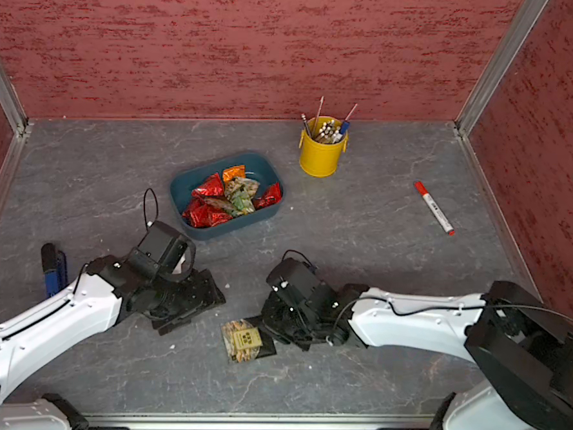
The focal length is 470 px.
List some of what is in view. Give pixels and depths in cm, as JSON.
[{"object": "yellow metal pencil bucket", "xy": [321, 142], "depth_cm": 103.7}, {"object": "blue black stapler", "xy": [54, 261], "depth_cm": 94.6}]
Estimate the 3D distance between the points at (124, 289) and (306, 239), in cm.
52.2
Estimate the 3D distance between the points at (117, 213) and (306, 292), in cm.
52.0
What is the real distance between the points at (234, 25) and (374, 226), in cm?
54.5
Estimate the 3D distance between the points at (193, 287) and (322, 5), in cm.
65.5
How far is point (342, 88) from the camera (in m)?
1.192
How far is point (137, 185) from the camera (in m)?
1.104
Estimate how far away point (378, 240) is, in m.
1.015
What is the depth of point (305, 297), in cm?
69.5
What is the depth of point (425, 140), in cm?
120.8
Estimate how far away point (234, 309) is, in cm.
91.6
